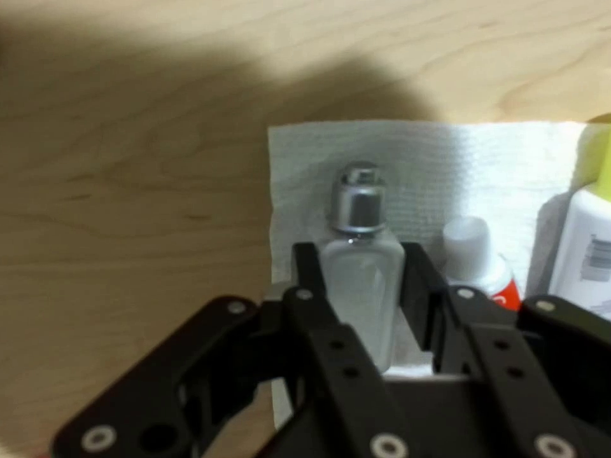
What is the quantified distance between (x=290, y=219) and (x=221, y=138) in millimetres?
40

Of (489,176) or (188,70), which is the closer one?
(188,70)

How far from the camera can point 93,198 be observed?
0.162 metres

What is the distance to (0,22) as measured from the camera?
0.133 meters

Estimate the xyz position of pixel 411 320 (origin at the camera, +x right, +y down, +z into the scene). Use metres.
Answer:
(0.035, 0.030, 0.158)

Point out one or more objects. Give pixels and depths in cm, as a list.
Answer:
- silver cap (359, 207): 15.9 cm
- white cloth (438, 156): 17.1 cm

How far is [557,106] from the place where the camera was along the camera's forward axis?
169 mm

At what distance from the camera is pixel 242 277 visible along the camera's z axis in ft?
0.609

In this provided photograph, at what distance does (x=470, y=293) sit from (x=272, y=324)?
2.16 inches

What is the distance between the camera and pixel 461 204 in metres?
0.181

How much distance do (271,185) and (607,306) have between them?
133mm

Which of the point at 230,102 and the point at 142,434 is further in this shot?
the point at 230,102

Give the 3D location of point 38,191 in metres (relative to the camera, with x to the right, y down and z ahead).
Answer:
(-0.094, -0.013, 0.158)

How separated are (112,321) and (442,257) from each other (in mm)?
136

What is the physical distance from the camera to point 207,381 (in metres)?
0.098

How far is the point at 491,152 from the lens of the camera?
0.567 ft

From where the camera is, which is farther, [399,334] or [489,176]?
[399,334]

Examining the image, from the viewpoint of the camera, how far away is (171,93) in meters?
0.149
